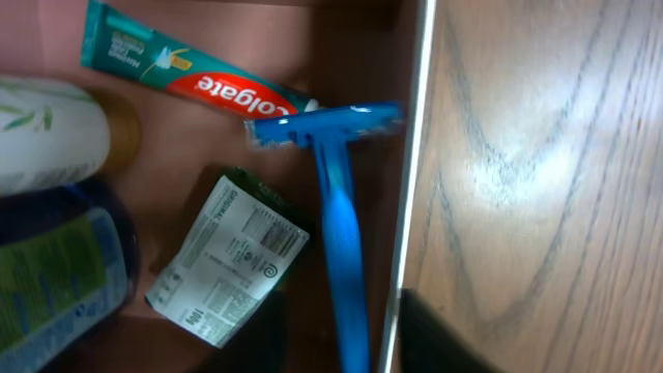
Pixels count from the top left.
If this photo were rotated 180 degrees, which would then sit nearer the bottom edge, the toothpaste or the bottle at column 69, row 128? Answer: the toothpaste
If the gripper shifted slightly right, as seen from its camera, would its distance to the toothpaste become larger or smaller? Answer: larger
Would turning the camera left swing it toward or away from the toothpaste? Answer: toward
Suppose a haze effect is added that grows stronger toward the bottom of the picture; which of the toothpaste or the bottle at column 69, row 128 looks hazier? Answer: the bottle
